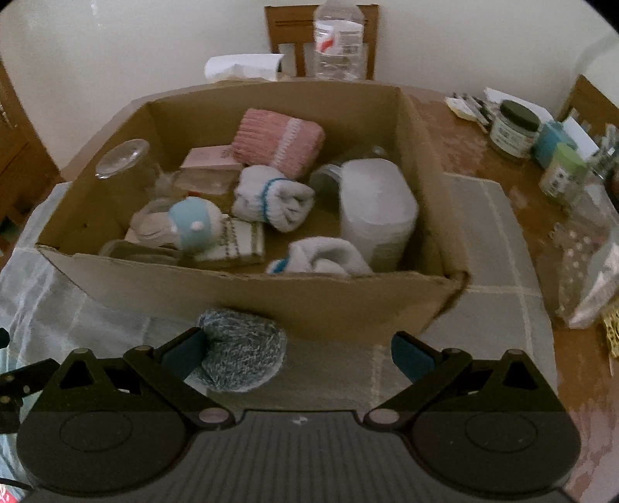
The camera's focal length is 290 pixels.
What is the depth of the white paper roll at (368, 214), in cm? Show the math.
Physical size ≈ 5.1 cm
Endpoints: (340, 216), (418, 213)
Size in the image = sqrt((418 - 340)^2 + (216 - 213)^2) = 78 px
Distance = focal length * physical size / size in the image = 290 * 5.1 / 78 = 19.0 cm
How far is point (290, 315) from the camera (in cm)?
16.0
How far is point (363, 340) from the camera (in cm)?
19.6
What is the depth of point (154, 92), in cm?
102.4
